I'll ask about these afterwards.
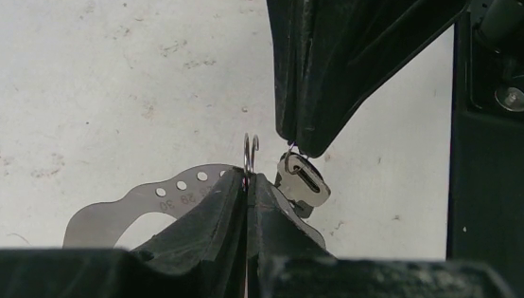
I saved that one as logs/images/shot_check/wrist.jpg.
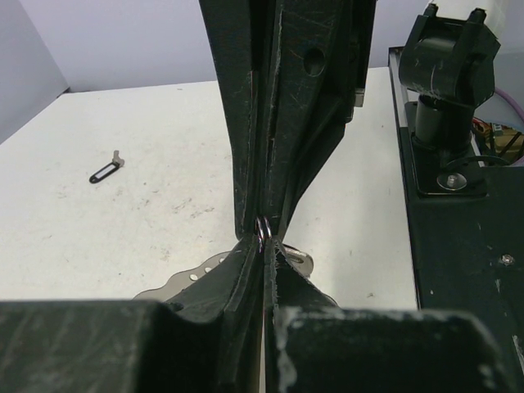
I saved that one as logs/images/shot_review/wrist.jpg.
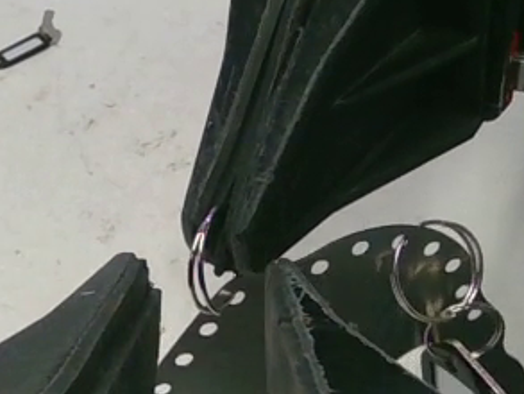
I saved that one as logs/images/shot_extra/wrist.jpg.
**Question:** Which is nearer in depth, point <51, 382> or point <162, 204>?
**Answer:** Point <51, 382>

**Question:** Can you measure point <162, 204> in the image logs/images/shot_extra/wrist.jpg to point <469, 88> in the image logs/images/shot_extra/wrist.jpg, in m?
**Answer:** Around 0.277 m

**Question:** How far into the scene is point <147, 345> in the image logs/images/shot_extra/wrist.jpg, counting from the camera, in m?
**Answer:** Around 0.131 m

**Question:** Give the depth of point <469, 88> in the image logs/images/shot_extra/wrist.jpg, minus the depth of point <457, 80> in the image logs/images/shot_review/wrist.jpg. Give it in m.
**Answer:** -0.146 m

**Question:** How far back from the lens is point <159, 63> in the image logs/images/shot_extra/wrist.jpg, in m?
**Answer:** Around 0.542 m

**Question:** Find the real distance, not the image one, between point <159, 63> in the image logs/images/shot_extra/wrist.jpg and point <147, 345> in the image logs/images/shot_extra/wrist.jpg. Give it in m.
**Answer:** Around 0.431 m

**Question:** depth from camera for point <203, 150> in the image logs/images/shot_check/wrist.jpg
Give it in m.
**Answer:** Around 0.331 m

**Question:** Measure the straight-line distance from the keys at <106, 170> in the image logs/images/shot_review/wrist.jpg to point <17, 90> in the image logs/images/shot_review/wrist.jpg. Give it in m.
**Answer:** Around 0.386 m

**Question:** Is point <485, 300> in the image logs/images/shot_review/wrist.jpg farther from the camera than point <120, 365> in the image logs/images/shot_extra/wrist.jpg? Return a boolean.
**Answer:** True

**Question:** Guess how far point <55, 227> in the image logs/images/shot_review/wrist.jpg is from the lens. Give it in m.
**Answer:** Around 0.463 m

